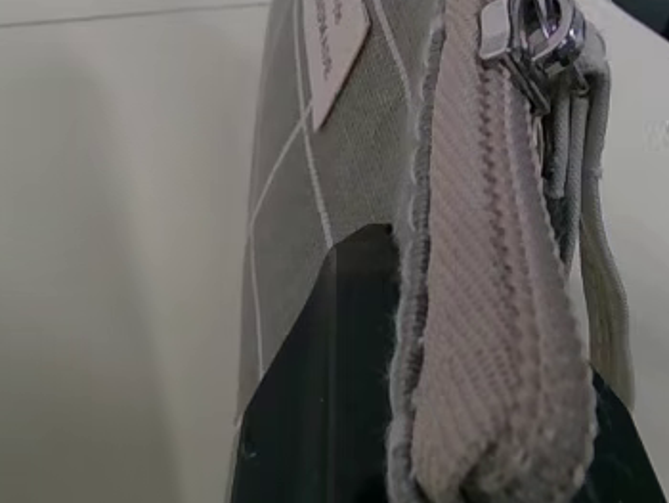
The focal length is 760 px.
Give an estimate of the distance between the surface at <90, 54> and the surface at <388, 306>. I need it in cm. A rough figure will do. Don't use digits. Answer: twenty-three centimetres
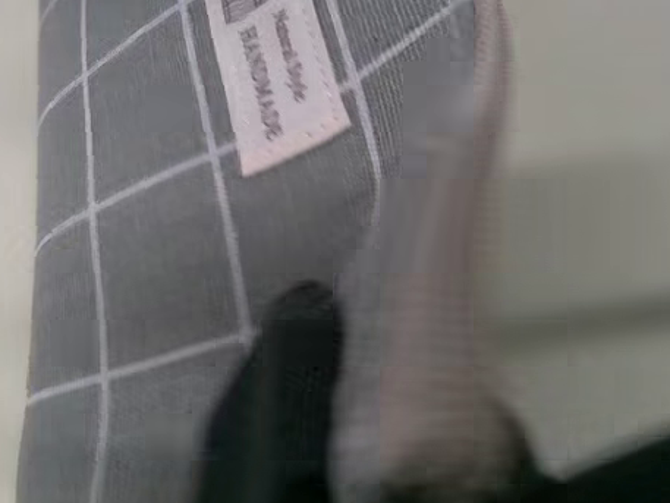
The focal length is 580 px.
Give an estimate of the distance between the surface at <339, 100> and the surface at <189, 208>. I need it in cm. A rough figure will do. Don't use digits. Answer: four centimetres
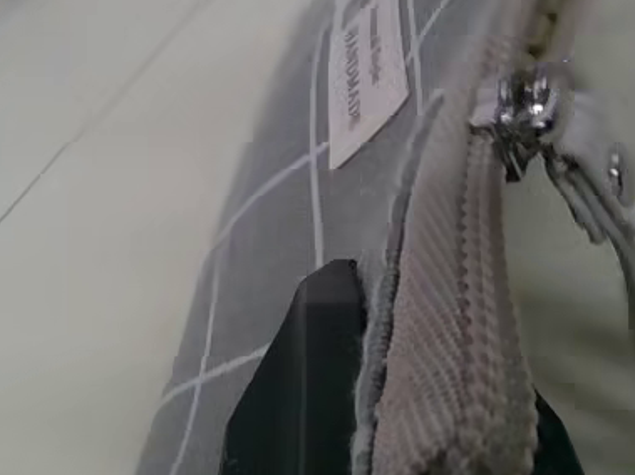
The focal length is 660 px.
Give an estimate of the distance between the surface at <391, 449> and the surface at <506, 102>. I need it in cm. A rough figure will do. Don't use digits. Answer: four centimetres
